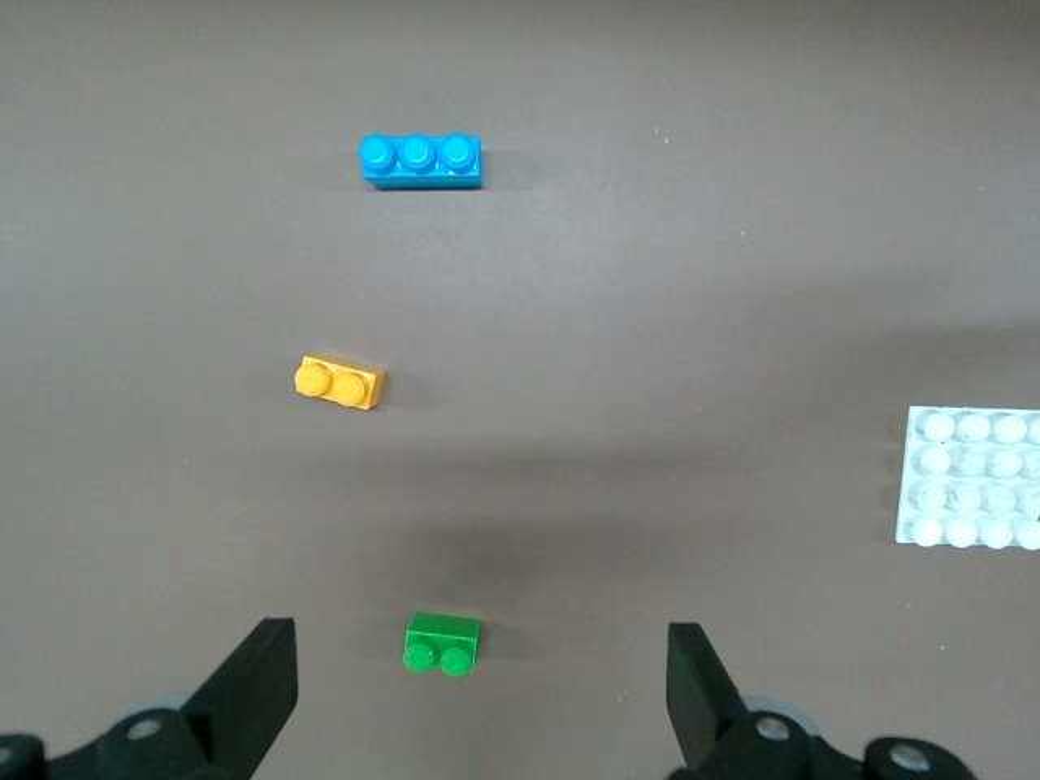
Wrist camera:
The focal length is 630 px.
- Estimate the actual length of the longer blue block at pixel (x=413, y=161).
a) 45 millimetres
b) 21 millimetres
c) 93 millimetres
- c)
- For my lab report, what is the width of the green brick?
a) 25 millimetres
b) 8 millimetres
c) 14 millimetres
d) 44 millimetres
- d)
- Depth to the yellow block at pixel (x=337, y=381), please.
a) 514 millimetres
b) 982 millimetres
- a)
- Determine the physical width of the yellow block at pixel (x=337, y=381).
a) 35 millimetres
b) 17 millimetres
- a)
- What would a ruler say the green brick is, lengthwise?
a) 11 millimetres
b) 35 millimetres
c) 20 millimetres
d) 62 millimetres
- d)
